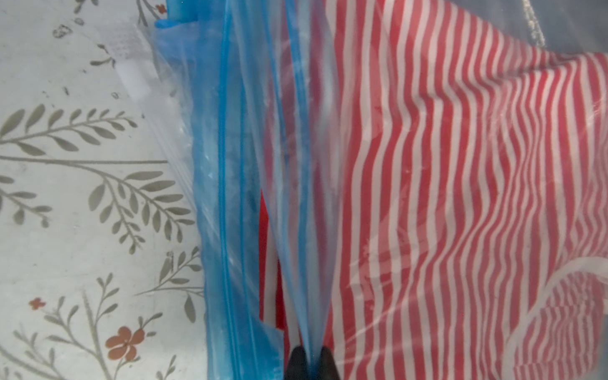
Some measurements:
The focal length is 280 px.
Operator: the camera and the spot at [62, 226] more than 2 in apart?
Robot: yes
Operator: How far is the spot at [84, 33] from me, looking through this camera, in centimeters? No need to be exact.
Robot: 12 cm
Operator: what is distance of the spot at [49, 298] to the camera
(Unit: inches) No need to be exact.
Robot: 4 in
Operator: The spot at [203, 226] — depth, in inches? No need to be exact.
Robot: 5 in
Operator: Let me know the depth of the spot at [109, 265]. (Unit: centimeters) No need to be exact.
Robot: 11 cm
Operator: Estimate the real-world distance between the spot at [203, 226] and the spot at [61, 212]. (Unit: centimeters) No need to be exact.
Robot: 5 cm
